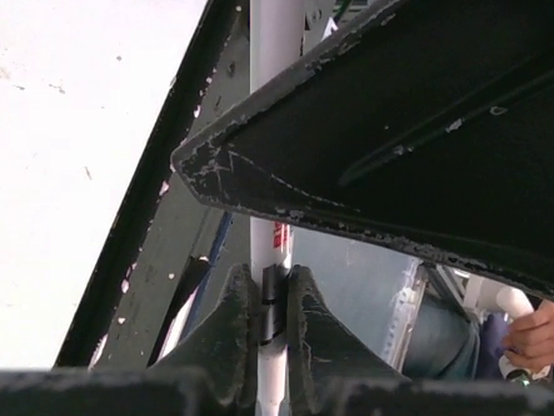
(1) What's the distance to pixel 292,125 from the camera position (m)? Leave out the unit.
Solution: 0.098
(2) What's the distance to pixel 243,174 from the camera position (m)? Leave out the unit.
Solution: 0.105
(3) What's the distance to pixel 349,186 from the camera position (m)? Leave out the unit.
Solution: 0.100
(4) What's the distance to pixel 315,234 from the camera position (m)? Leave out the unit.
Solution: 0.447
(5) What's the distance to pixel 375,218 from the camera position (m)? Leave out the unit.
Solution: 0.101
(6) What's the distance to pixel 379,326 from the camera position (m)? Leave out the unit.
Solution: 0.627
